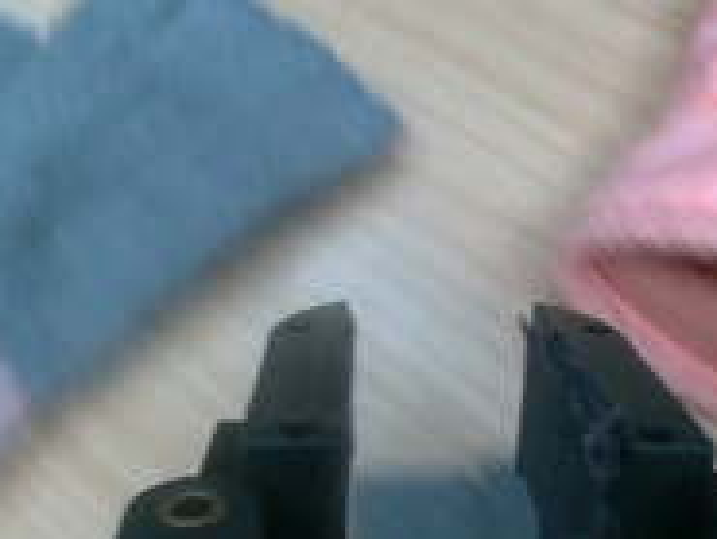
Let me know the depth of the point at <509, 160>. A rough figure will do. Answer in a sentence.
The point at <509, 160> is at a depth of 20 cm.
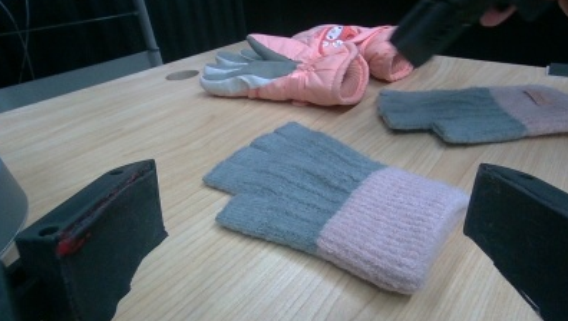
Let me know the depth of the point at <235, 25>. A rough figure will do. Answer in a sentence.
The point at <235, 25> is at a depth of 185 cm.
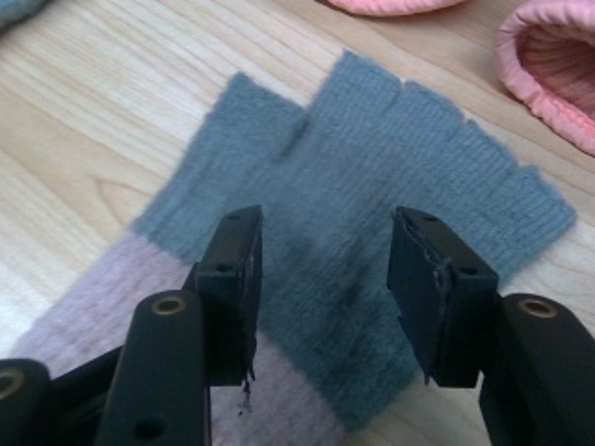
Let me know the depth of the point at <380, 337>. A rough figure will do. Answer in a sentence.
The point at <380, 337> is at a depth of 10 cm.
